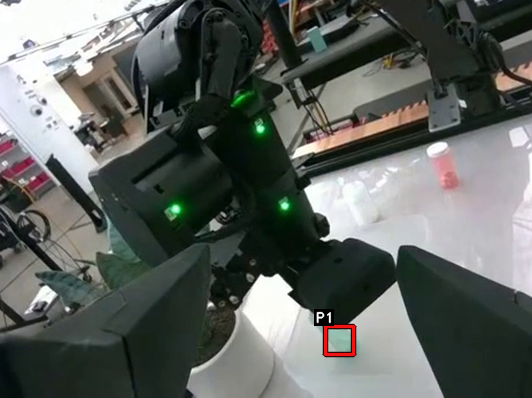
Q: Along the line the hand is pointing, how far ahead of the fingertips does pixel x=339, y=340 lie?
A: 0.195 m.
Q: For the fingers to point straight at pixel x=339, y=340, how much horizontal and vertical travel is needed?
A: 0.055 m right and 0.201 m down.
